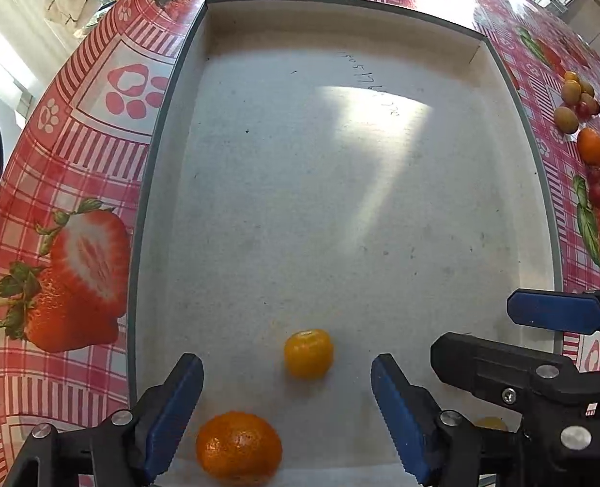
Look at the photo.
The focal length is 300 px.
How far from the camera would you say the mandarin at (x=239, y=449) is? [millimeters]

95 millimeters

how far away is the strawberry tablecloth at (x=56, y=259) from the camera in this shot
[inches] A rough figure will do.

5 inches

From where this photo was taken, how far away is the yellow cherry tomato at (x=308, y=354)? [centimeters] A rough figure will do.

12 centimeters

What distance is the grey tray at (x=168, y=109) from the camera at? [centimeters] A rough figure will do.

13 centimeters

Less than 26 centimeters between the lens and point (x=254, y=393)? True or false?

true

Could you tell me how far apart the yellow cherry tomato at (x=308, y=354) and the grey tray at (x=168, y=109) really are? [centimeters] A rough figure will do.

13 centimeters

